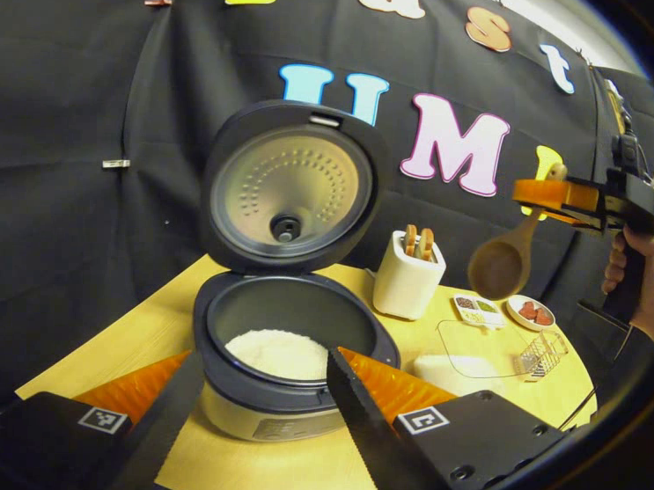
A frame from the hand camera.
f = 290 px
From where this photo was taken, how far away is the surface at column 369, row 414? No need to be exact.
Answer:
9 cm
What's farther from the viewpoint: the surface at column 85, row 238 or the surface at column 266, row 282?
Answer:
the surface at column 85, row 238
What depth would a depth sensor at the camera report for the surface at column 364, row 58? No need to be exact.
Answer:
70 cm
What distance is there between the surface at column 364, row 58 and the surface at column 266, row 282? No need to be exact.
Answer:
82 cm
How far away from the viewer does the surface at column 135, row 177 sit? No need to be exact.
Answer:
76 cm
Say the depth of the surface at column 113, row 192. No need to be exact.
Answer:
71 cm
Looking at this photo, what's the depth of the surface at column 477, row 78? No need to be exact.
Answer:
71 cm
